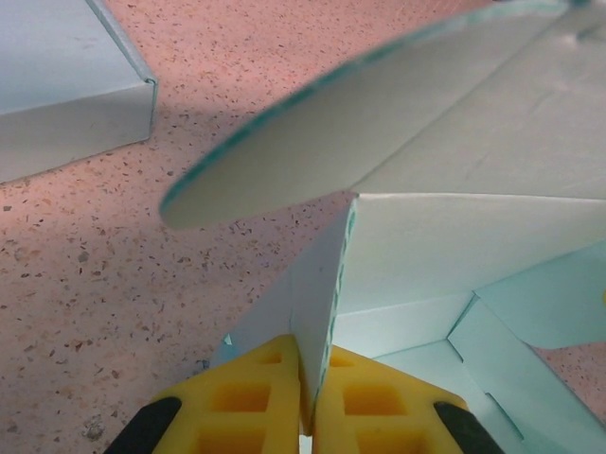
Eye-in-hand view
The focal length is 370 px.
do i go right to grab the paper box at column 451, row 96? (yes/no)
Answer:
Yes
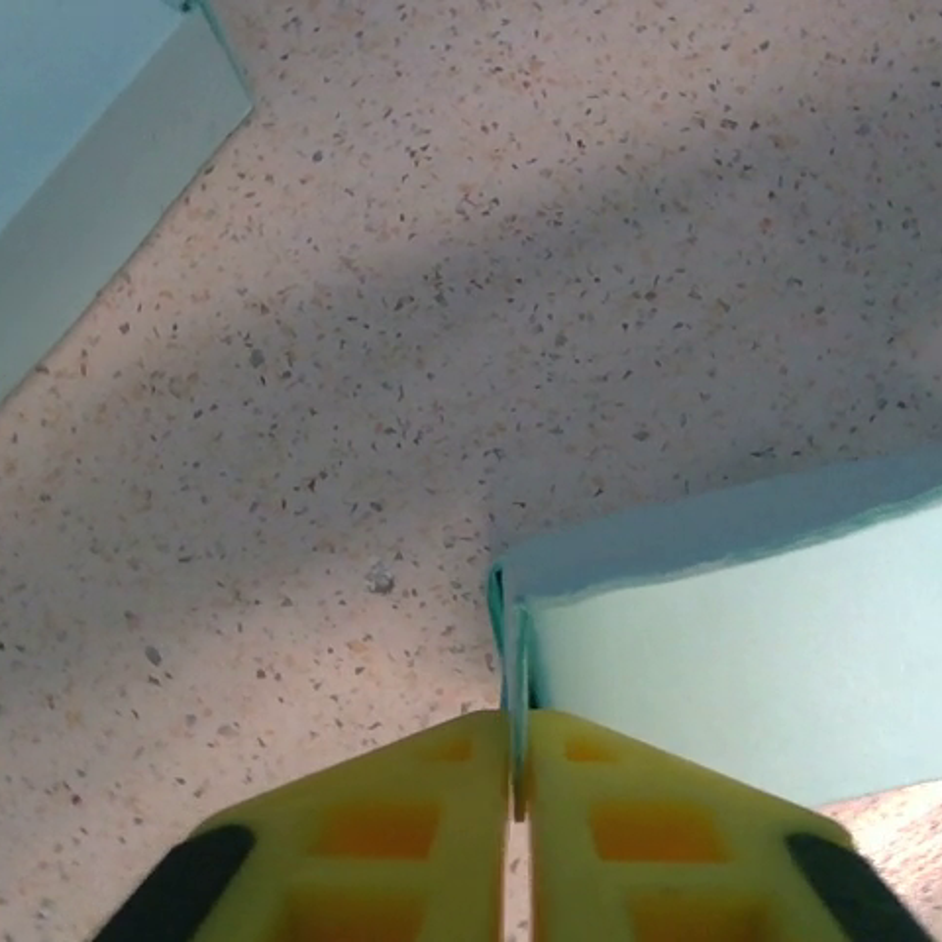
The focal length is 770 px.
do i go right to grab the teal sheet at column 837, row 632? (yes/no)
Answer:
Yes
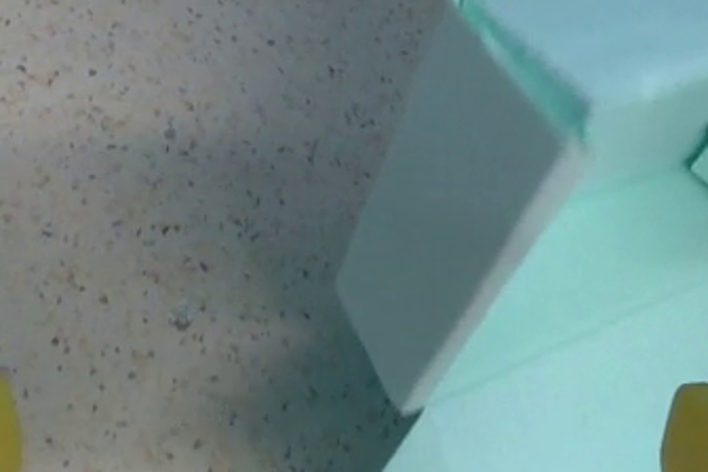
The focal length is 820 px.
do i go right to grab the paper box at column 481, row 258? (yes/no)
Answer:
Yes
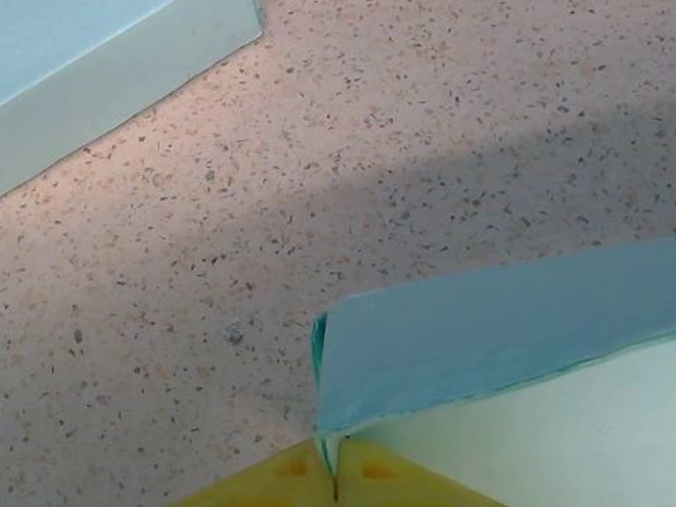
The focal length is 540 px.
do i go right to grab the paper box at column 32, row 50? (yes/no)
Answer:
No
